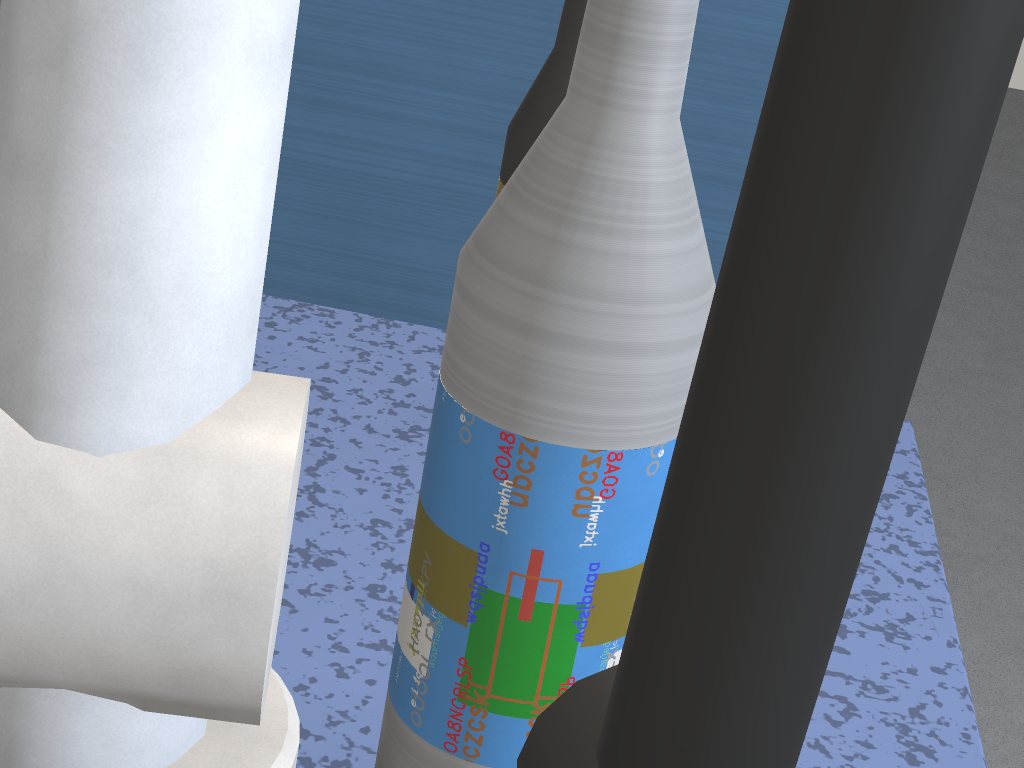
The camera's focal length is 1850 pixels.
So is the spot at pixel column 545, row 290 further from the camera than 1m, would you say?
no
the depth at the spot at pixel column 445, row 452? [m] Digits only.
0.536
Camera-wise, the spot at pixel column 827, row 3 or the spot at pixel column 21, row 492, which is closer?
spot at pixel column 827, row 3
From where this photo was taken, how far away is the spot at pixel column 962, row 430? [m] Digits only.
2.882
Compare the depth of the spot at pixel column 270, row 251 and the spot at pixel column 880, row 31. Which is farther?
spot at pixel column 270, row 251
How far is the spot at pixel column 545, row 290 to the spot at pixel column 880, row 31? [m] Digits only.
0.164
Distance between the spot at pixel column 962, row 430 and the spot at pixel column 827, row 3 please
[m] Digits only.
2.605
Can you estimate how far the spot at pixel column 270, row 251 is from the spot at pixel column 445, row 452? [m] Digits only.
0.694
